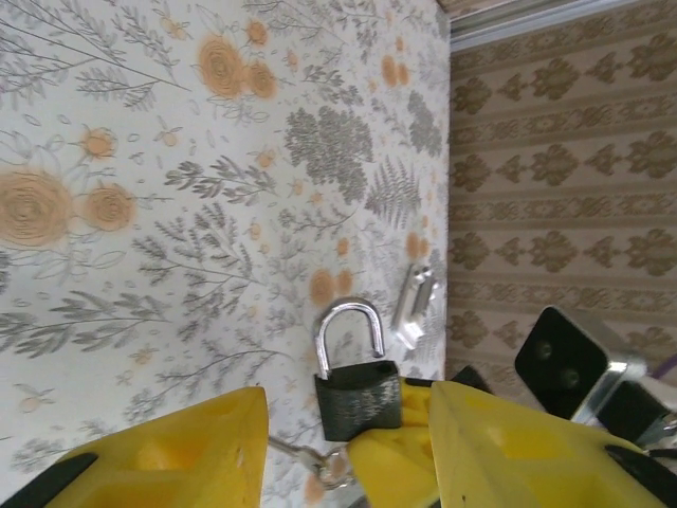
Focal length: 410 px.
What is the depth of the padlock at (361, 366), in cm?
15.5
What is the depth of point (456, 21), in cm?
73.0
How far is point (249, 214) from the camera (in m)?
0.343
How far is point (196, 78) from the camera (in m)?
0.299
